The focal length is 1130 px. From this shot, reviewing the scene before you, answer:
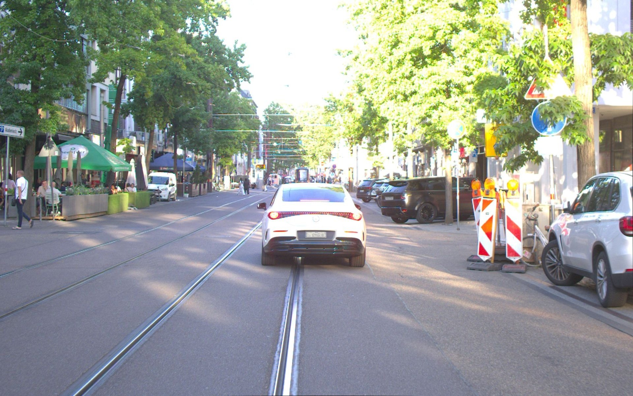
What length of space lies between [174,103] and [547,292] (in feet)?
188

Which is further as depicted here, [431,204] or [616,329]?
[431,204]

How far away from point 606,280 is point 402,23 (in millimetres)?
28126

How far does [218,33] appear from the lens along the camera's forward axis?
7126cm

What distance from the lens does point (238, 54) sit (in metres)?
70.9

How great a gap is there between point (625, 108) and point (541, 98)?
68.9 ft

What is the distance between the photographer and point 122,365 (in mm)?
9333

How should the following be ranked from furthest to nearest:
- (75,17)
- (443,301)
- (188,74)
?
(188,74) > (75,17) > (443,301)

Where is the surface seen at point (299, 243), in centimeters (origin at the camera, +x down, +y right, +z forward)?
(80, -25, 1861)

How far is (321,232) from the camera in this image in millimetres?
18653

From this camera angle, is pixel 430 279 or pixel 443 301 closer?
pixel 443 301

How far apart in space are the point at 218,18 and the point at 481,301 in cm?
5764

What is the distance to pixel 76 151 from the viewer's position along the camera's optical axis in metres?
50.6

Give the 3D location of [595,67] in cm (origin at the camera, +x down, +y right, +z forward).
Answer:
(-223, 499, 2007)

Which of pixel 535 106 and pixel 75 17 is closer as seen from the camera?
pixel 535 106

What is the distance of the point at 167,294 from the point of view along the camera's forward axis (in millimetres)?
14877

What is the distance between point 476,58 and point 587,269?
2482 centimetres

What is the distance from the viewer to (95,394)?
797cm

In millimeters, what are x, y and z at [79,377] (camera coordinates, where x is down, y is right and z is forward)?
(1395, -1802, 8656)

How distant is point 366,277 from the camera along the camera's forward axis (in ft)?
59.4

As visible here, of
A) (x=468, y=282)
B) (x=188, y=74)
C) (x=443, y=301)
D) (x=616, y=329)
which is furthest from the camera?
(x=188, y=74)

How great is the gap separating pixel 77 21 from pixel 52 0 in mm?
2235

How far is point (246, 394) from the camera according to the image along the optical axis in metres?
8.05
